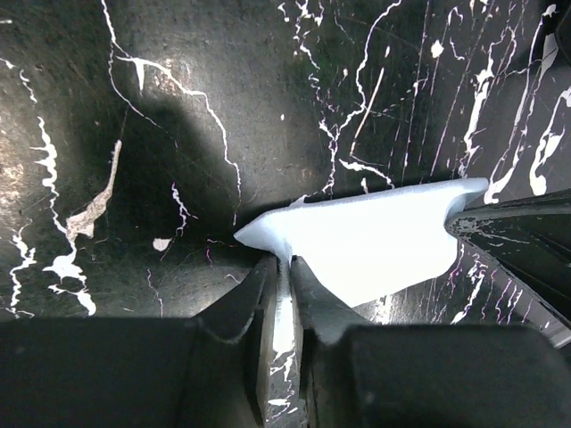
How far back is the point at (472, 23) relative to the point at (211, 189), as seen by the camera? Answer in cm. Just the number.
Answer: 2.2
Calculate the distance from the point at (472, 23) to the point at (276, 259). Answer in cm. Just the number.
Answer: 13.1
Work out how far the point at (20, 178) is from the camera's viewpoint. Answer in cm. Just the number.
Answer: 9.9
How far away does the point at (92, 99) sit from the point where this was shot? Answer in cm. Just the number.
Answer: 9.9
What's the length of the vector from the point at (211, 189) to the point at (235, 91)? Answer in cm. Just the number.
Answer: 3.5
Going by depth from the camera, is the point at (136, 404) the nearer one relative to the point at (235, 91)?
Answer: yes
